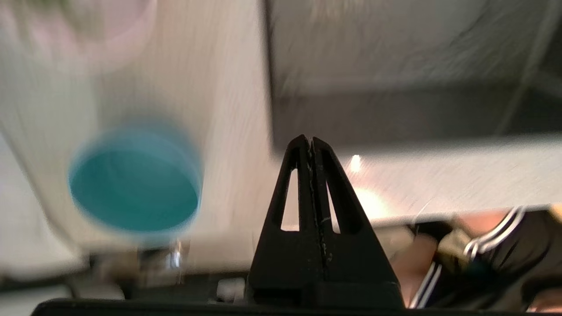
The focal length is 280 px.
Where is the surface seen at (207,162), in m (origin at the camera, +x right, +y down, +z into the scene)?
(-0.081, 0.005, 0.306)

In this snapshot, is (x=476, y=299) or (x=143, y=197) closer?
(x=143, y=197)

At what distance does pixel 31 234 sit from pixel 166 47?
277 millimetres

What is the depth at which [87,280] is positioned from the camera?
38.8 cm

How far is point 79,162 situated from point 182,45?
0.14 meters

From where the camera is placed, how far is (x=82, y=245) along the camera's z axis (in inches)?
13.69

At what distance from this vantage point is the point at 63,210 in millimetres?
317

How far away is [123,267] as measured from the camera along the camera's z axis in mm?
397

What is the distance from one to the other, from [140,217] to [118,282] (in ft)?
0.53

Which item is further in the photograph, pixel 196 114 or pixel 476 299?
pixel 476 299

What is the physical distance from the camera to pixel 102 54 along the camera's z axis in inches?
9.82

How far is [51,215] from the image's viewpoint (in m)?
0.32

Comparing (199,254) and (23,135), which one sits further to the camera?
(199,254)

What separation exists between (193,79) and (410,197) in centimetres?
28.4

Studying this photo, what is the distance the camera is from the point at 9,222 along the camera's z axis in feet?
1.03

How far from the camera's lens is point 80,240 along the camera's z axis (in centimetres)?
34.1

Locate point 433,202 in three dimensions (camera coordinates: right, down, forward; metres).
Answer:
(0.191, 0.056, 0.357)

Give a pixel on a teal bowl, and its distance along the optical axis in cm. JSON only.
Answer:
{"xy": [133, 184], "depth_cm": 30.5}
